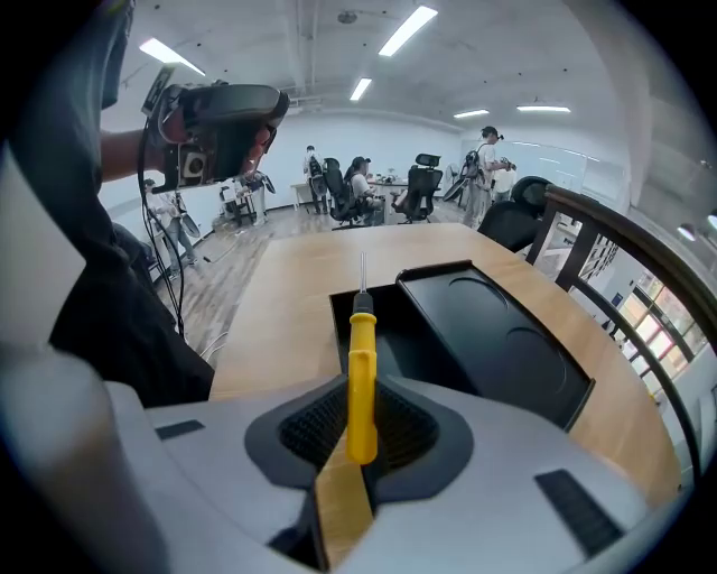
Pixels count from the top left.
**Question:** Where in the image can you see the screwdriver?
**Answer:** [362, 359]

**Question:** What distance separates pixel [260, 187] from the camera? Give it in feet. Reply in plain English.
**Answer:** From the viewpoint of this photo, pixel [260, 187] is 10.7 feet away.

